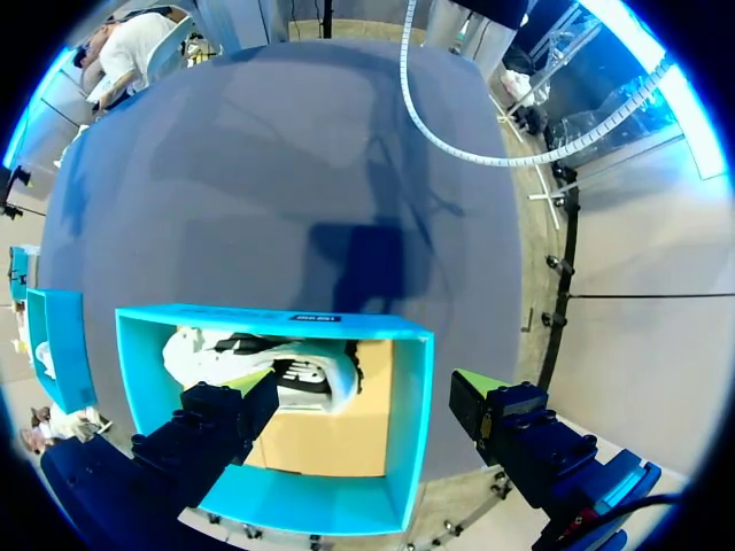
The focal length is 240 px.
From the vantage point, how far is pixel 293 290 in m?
0.336

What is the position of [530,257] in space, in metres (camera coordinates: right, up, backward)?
(1.007, 0.142, -1.243)

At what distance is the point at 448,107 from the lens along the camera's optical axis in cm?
37.8

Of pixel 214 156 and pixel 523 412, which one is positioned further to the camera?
pixel 214 156

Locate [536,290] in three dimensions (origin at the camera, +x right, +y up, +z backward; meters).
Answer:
(1.062, -0.063, -1.239)

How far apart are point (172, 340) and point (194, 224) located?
0.192 metres

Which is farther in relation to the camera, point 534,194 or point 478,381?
point 534,194

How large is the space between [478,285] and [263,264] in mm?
333

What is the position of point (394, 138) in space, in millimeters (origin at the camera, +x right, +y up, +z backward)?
(49, 243, -362)

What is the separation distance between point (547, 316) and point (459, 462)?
4.240 ft

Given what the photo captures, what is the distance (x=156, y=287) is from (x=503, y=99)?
2.331 meters

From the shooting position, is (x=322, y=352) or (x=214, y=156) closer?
(x=322, y=352)

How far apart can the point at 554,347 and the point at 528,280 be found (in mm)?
490

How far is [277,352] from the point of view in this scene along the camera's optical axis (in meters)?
0.244

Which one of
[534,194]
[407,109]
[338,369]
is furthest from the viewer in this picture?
[534,194]

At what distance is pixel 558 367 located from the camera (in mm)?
1058

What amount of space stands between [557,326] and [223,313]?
5.593ft

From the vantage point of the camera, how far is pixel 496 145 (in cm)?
38.3

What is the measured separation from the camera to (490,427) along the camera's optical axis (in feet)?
0.214

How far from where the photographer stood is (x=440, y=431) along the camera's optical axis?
1.136ft

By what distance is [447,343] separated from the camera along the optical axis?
353 millimetres

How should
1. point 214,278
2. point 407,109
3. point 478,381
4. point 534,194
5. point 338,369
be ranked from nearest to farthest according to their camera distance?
point 478,381 → point 338,369 → point 214,278 → point 407,109 → point 534,194

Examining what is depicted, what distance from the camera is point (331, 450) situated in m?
0.323
